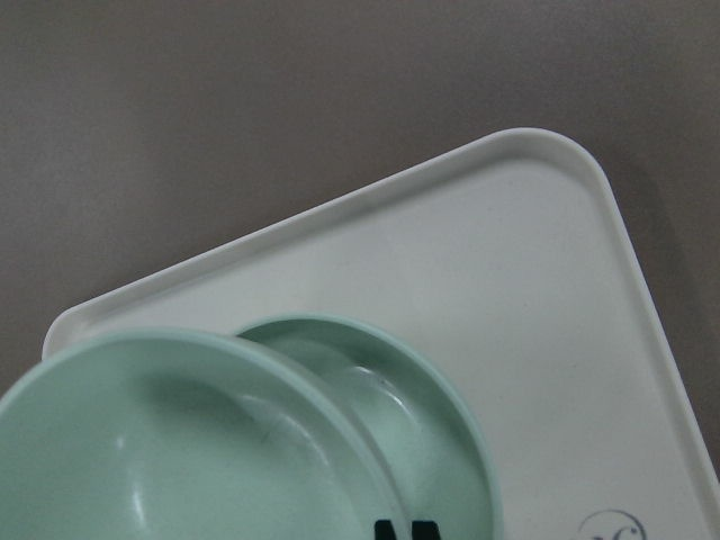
What distance separates the point at x=160, y=128 from the camera, in cm? A rough figure will do.
Answer:
27 centimeters
Compute the depth of the point at x=153, y=295 in camera coordinates. Answer in cm. A rough figure will do.
Answer:
28 centimeters
Between the point at x=241, y=383 and the point at x=16, y=151, which is nearer the lens?
Answer:
the point at x=241, y=383
Estimate depth: the point at x=424, y=429. Answer in cm. A rough figure will do.
Answer:
22 centimeters
What depth would a depth sensor at the camera report for the point at x=136, y=293, in cm? A rough figure will do.
Answer:
28 centimeters
